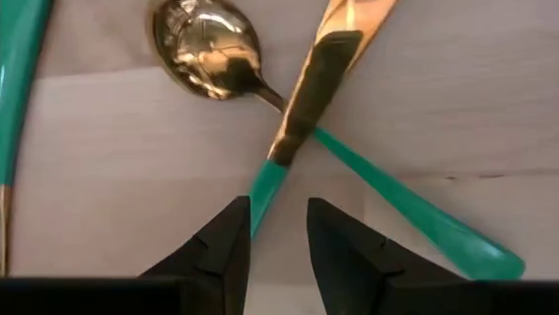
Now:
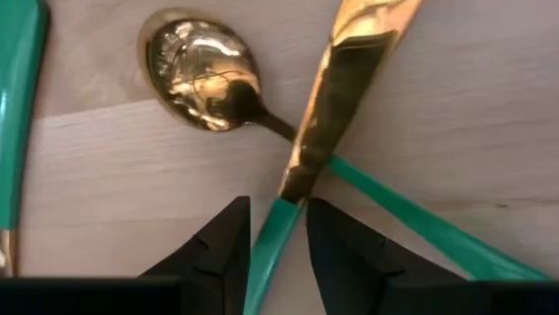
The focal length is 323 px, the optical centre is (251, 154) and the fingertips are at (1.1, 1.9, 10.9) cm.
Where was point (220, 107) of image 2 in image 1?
[221, 78]
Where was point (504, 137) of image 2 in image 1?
[460, 120]
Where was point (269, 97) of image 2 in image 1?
[267, 69]
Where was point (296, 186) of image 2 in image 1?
[284, 152]
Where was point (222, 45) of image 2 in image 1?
[225, 21]
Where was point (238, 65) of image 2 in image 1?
[240, 40]
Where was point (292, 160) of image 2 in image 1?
[281, 129]
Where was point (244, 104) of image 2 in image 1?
[243, 77]
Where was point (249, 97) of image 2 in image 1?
[248, 71]
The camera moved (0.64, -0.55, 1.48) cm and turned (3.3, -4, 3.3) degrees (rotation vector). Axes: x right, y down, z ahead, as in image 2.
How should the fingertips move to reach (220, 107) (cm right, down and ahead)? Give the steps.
In image 1: (221, 78)
Lens distortion: small
Corrected for the turn = (221, 78) rotated by (-3.3, 4, -3.3) degrees = (240, 99)
Shift in x = 240 - 220 = 20 px
Pixels from centre = 240 - 251 = -11 px
Depth = (focal length * move right - pixels from centre * move ahead) / shift = (323 * 0.64 - (-11) * 1.48) / 20 = (206.72 - (-16.28)) / 20 = 223 / 20 = 11.2 cm
Right of the camera = (x - centre x) * depth / focal length = (220 - 251) * 11.2 / 323 = -1.1 cm
Down from the camera = (y - centre y) * depth / focal length = (107 - 154) * 11.2 / 323 = -1.6 cm
Offset = (right, down, depth) - fingertips = (-1.1, -1.6, 11.2) - (1.1, 1.9, 10.9) = (-2.2, -3.5, 0.3) cm
Between the fingers? no
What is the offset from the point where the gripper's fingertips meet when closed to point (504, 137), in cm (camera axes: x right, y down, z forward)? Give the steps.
In image 1: (460, 120)
Lens distortion: small
Corrected for the turn = (460, 120) rotated by (-3.3, 4, -3.3) degrees = (490, 124)
Shift in x = 490 - 504 = -14 px
Pixels from centre = 490 - 251 = 239 px
Depth = (focal length * move right - pixels from centre * move ahead) / shift = (323 * 0.64 - 239 * 1.48) / (-14) = (206.72 - 353.72) / (-14) = -147 / (-14) = 10.5 cm
Right of the camera = (x - centre x) * depth / focal length = (504 - 251) * 10.5 / 323 = 8.2 cm
Down from the camera = (y - centre y) * depth / focal length = (137 - 154) * 10.5 / 323 = -0.6 cm
Offset = (right, down, depth) - fingertips = (8.2, -0.6, 10.5) - (1.1, 1.9, 10.9) = (7.1, -2.5, -0.4) cm
Between the fingers? no
